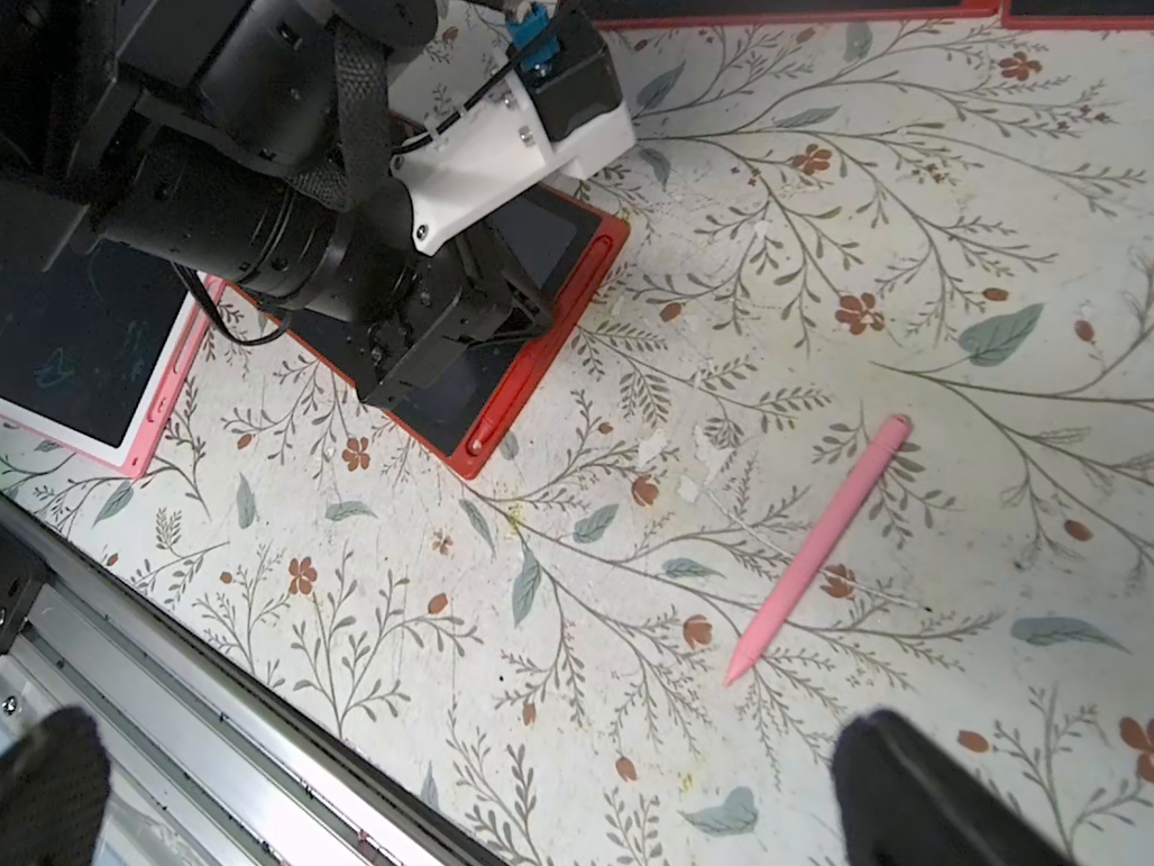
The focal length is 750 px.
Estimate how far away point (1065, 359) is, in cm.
28.5
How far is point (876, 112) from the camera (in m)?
0.348
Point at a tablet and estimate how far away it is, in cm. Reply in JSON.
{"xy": [70, 347], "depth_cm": 52.3}
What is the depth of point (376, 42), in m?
0.194
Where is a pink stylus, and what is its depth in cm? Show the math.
Location: (893, 431)
Edge pixels: (727, 684), (904, 418)
Apparent span = sqrt((904 - 727)^2 + (684 - 418)^2) = 320 px
True span: about 12.0 cm
Distance = focal length * true span / apparent span = 750 * 12.0 / 320 = 28.1 cm
